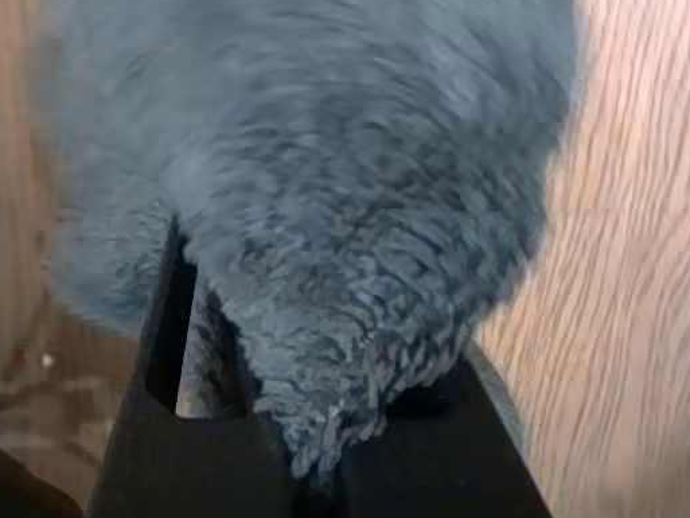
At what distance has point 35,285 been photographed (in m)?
0.494

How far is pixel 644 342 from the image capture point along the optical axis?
0.577 m

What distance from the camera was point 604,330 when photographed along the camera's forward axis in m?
0.567

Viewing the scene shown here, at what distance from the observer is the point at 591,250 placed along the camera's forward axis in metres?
0.536

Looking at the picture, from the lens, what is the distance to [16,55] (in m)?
0.425

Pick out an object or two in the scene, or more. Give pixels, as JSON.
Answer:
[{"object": "dark teal-grey cloth", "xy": [284, 30]}]

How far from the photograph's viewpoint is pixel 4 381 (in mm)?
522

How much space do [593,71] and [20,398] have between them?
1.269ft

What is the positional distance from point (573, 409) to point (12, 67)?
1.336 feet

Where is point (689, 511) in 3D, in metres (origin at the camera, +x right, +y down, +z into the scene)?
(0.230, 0.171, 0.656)

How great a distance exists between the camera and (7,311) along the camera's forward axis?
1.634 ft

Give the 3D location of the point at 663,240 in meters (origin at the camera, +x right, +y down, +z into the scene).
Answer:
(0.181, -0.013, 0.541)

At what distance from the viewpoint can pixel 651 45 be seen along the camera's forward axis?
47.7 centimetres
